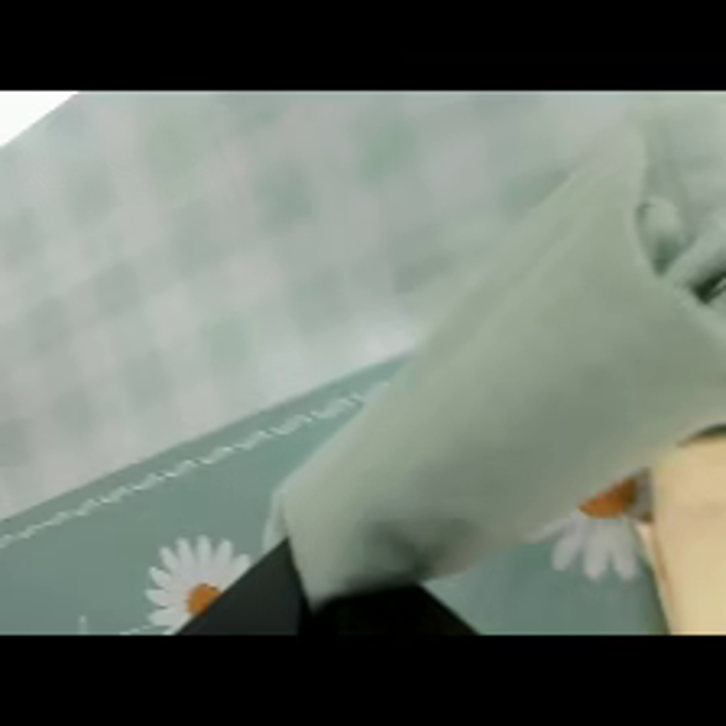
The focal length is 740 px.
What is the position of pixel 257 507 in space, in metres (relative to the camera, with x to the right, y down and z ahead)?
(-0.045, 0.080, 0.575)

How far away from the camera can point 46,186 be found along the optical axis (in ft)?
2.035

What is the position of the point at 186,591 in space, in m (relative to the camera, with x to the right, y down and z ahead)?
(-0.105, 0.154, 0.606)

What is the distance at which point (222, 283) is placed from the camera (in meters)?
0.566

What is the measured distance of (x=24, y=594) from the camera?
663mm

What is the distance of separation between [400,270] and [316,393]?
10.8 cm

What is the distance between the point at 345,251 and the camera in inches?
20.66

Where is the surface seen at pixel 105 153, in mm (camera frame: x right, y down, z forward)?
(-168, -200, 596)

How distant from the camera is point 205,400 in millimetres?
581

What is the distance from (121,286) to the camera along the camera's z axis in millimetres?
602

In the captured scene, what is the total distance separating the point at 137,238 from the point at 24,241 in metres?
0.117

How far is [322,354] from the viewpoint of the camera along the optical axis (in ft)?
1.771

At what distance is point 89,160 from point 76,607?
0.378 metres

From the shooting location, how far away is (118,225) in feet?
1.960

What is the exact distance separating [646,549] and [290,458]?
0.249 m

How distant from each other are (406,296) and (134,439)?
0.255 metres

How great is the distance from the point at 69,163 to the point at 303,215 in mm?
215

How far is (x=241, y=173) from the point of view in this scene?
0.551m
